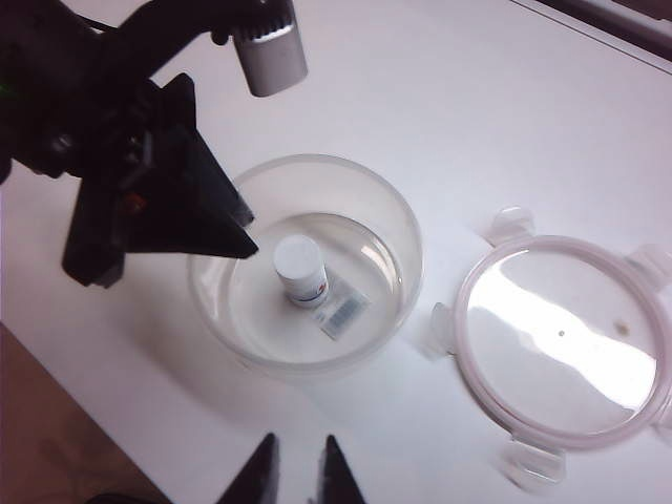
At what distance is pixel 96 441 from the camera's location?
1.165ft

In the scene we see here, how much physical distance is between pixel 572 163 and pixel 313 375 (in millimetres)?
282

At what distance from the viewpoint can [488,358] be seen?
1.131 ft

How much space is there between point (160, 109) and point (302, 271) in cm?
12.8

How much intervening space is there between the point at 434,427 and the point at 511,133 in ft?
0.860

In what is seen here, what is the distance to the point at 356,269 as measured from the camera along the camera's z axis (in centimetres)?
37.9

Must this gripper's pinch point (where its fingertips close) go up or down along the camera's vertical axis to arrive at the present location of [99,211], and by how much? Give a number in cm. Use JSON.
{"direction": "up", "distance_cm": 5.1}

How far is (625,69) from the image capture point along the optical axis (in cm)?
45.2

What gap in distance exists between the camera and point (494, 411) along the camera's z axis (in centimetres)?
32.9

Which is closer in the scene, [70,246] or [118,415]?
[70,246]

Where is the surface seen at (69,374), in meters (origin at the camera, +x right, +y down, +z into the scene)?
(-0.202, 0.092, 0.356)

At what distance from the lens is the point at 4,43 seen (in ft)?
0.532

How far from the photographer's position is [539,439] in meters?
0.320

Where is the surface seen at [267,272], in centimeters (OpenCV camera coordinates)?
(-6.0, 1.8, 38.2)

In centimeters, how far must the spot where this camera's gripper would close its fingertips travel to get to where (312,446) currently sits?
25.2

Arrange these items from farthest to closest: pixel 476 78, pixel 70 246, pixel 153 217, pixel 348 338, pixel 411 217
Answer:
pixel 476 78
pixel 348 338
pixel 411 217
pixel 153 217
pixel 70 246

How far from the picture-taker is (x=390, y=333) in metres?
0.357

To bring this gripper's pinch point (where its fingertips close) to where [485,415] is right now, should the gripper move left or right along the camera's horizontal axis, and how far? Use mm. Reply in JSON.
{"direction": "right", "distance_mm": 108}

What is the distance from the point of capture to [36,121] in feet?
0.582

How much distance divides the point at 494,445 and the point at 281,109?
335 mm

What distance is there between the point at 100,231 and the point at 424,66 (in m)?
0.381

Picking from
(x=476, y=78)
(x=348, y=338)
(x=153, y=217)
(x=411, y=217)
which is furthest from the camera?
(x=476, y=78)

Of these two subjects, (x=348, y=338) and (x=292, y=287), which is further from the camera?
(x=348, y=338)

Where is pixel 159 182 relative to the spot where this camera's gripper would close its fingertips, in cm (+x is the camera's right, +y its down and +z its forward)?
(-6.2, -6.4, 8.9)

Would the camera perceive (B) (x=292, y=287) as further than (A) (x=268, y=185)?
No

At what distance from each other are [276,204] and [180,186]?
0.202 m

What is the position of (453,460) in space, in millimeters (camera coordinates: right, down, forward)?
(74, 140, 320)
